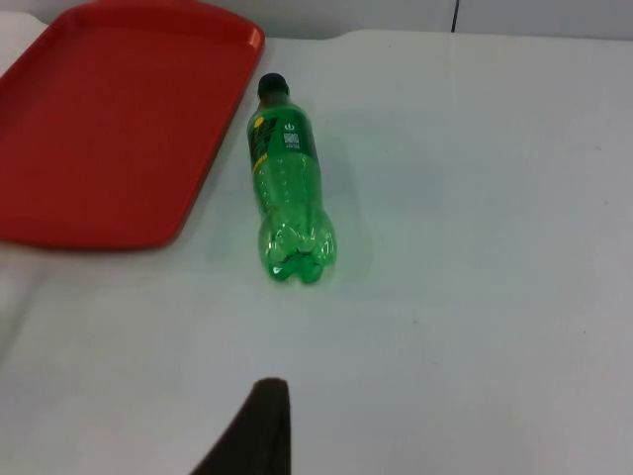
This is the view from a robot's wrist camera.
What distance is the spot at x=496, y=223 from the camera at? Answer in a sentence.
The camera is separated from the spot at x=496, y=223 by 52.8 cm.

what depth is the spot at x=163, y=220 at
Answer in a sentence.
The z-distance from the camera to the spot at x=163, y=220 is 52.9 cm.

How far does the camera sit from the spot at x=193, y=226? Answer in a sentence.
From the viewpoint of this photo, the spot at x=193, y=226 is 53.0 cm away.

What's the distance between the spot at x=193, y=226 and the spot at x=496, y=223? Answer in a sentence.
Between the spot at x=193, y=226 and the spot at x=496, y=223, the distance is 26.5 cm.

Which lies at the greater depth: the spot at x=131, y=101 or the spot at x=487, y=224? Answer in a sentence.
Ranking the spot at x=131, y=101 and the spot at x=487, y=224 by depth, the farther comes out as the spot at x=131, y=101.

Would you say the spot at x=147, y=140 lies more than 30 cm from where the camera is?
Yes

Need depth of the spot at x=230, y=184 from the camera. Answer in a sentence.
The range from the camera to the spot at x=230, y=184 is 56.3 cm.

